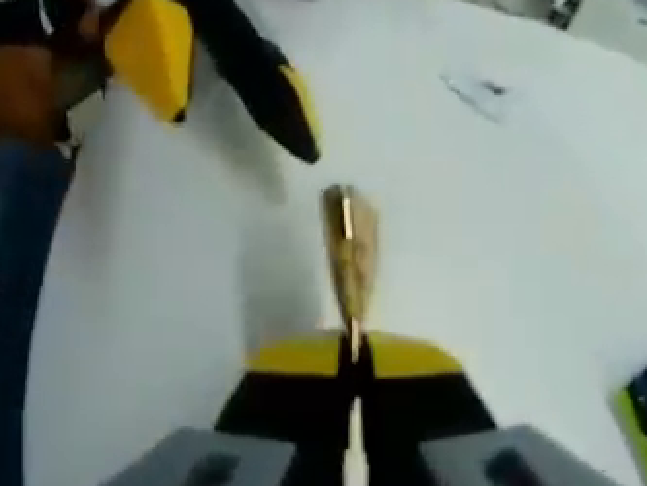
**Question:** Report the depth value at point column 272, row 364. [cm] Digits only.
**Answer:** 9.5

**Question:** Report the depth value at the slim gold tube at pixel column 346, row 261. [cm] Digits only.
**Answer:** 12.5

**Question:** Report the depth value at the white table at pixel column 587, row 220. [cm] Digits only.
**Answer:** 22.5

